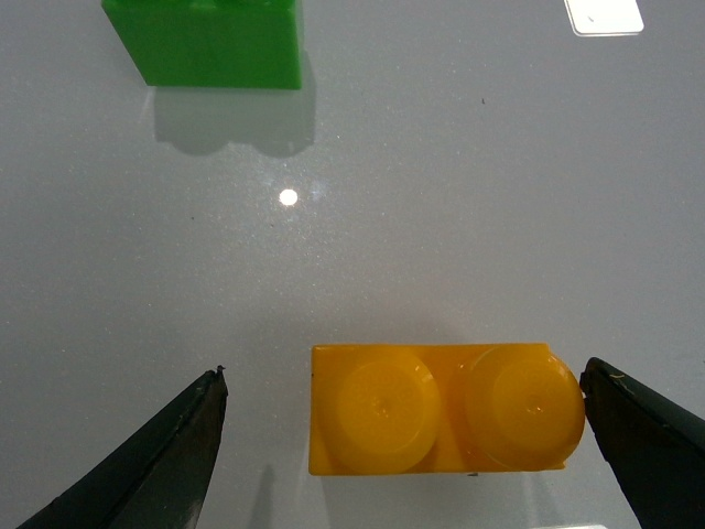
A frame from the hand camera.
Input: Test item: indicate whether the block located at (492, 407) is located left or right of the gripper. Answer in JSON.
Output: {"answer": "right"}
